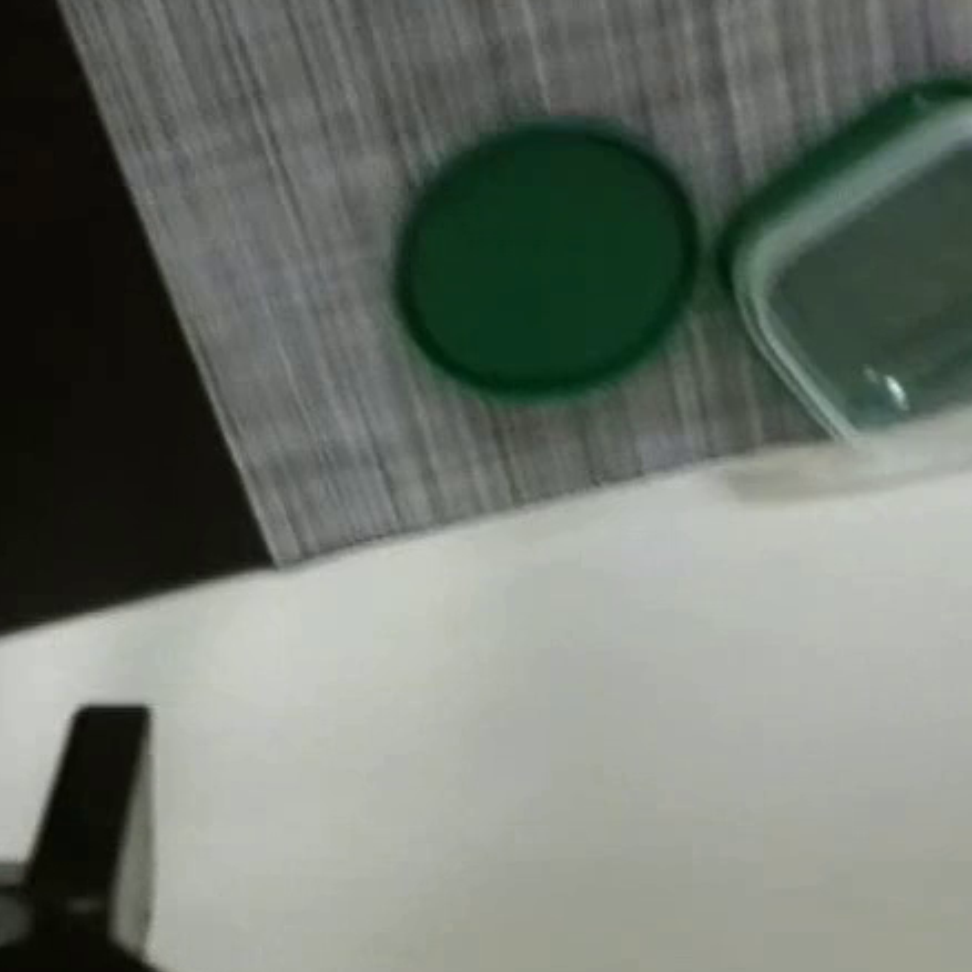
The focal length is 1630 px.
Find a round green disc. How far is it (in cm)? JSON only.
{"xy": [547, 258], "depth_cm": 46.2}
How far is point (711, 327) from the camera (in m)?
0.479
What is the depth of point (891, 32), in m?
0.424
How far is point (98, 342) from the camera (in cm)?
48.4
